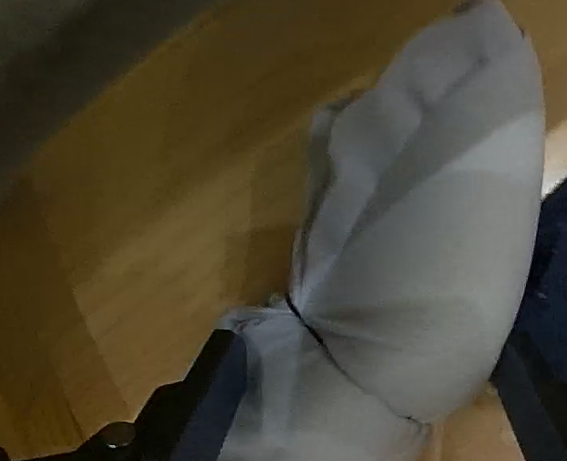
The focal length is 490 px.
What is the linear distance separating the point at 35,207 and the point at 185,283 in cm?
8.3

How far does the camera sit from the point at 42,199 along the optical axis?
7.64 inches

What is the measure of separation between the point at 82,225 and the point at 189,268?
2.08 inches

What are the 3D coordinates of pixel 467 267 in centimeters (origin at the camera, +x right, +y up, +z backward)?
(3.7, -0.8, -9.5)

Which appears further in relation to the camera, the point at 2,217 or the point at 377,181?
the point at 2,217

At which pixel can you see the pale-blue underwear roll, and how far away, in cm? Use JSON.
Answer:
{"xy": [417, 246], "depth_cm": 9.9}

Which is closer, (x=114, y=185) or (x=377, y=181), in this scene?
(x=377, y=181)

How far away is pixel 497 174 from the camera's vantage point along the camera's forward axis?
0.317ft

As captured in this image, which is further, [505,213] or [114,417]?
[114,417]

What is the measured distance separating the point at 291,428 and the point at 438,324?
0.128ft

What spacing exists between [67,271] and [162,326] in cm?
5.0

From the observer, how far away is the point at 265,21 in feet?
0.580

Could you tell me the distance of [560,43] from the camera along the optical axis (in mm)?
143

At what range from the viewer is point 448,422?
0.458 ft

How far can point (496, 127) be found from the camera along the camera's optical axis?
0.321 feet

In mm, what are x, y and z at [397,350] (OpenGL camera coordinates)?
(23, -25, -97)

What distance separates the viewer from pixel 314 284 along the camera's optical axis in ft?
0.377

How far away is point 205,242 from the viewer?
170mm
